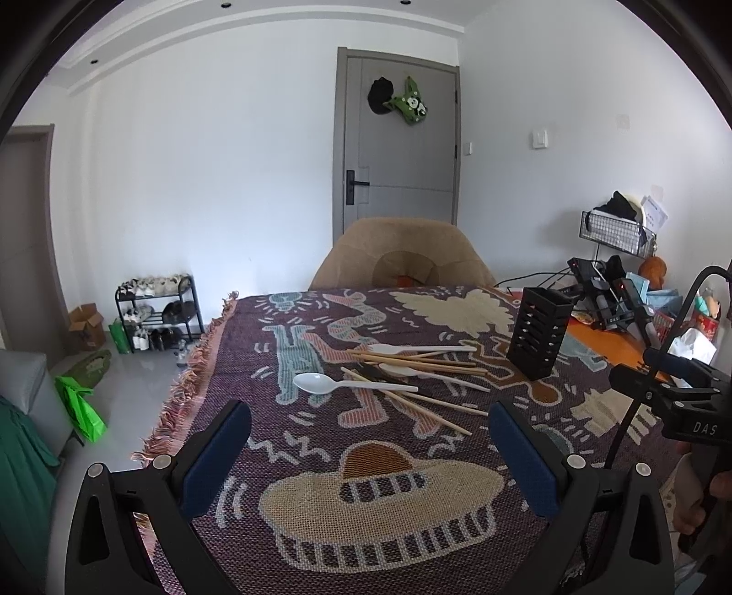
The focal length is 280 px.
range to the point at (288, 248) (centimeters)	177
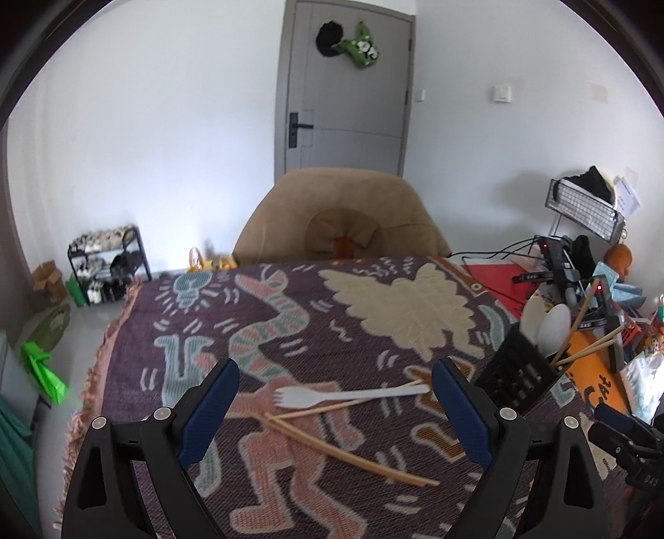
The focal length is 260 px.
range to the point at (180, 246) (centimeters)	155
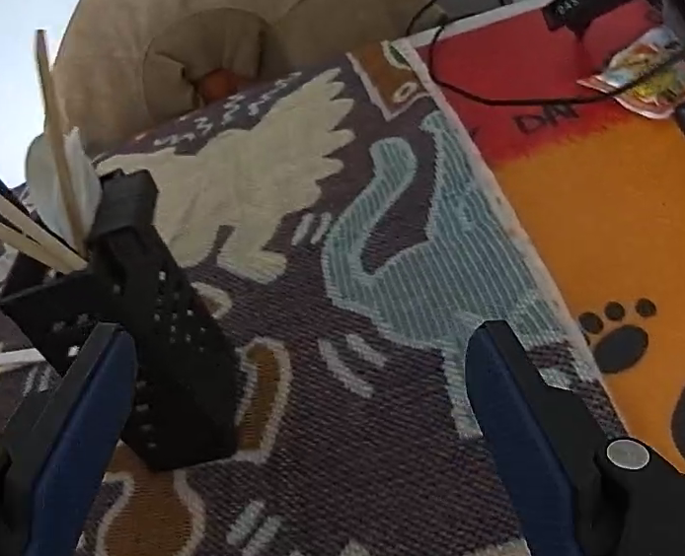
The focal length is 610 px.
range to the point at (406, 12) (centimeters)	60
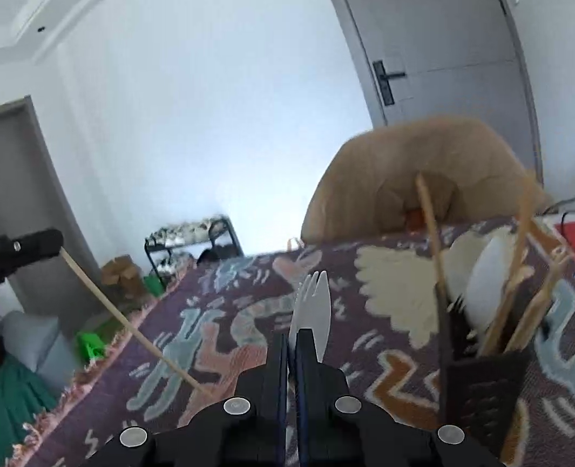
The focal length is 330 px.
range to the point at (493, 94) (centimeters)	132
